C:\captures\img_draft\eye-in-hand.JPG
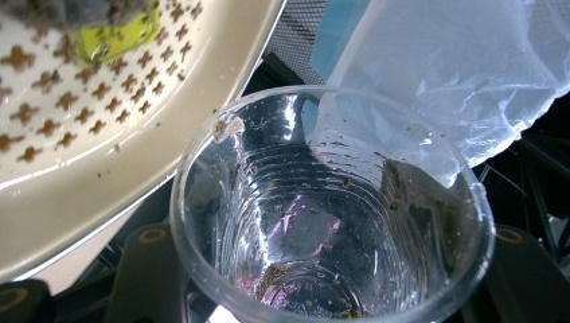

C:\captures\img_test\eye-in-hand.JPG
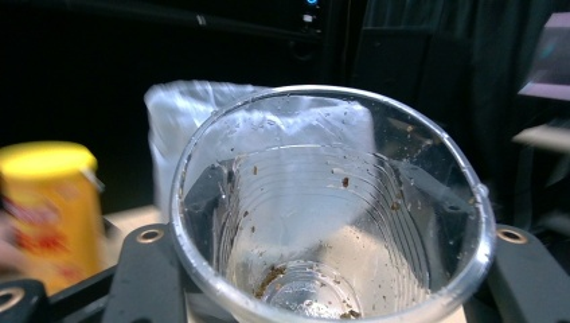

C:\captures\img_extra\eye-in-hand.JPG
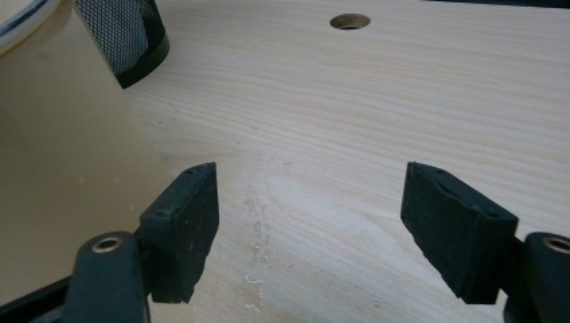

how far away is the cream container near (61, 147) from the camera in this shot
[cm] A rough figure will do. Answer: 10 cm
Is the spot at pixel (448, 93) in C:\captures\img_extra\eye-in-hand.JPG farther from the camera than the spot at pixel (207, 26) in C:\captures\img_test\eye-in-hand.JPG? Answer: Nope
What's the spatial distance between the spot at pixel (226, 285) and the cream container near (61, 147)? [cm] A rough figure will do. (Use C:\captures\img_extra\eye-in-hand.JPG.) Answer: 10 cm
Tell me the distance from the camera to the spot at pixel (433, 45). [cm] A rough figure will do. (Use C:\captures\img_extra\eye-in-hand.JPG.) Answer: 30 cm
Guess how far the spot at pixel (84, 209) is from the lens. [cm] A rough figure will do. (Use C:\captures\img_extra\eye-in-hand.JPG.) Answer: 11 cm
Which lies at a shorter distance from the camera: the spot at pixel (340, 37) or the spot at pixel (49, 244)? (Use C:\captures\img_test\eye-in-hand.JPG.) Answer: The spot at pixel (49, 244)
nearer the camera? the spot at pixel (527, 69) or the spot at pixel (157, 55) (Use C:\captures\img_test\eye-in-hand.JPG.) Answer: The spot at pixel (157, 55)
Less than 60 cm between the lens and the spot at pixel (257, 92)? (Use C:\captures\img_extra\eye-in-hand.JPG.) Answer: Yep
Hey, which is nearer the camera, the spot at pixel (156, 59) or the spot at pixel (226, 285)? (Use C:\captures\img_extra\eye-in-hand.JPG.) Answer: The spot at pixel (226, 285)
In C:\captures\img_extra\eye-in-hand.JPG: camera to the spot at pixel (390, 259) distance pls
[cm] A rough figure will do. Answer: 16 cm
